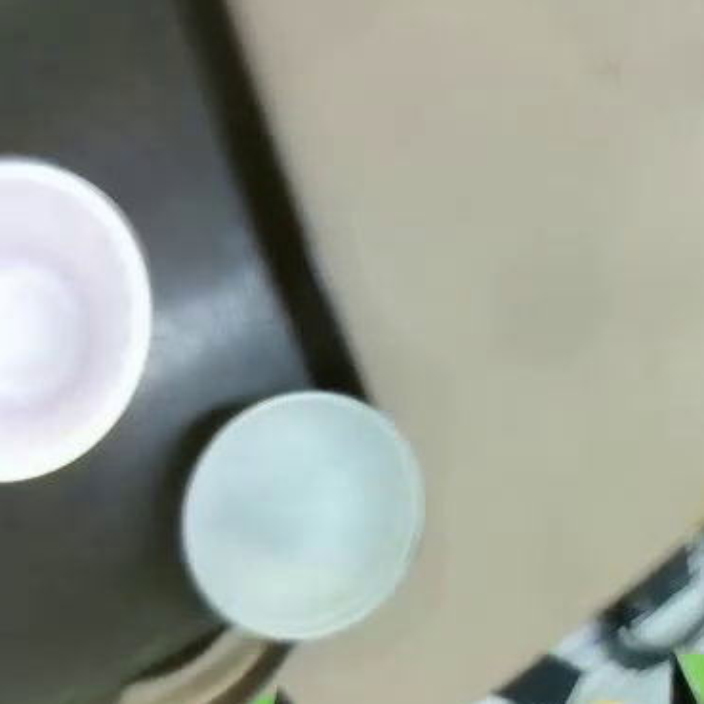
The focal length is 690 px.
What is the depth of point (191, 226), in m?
0.317
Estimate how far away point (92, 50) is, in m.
0.270
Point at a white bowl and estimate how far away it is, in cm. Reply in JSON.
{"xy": [306, 506], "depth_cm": 35.5}
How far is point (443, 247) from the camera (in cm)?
41.2
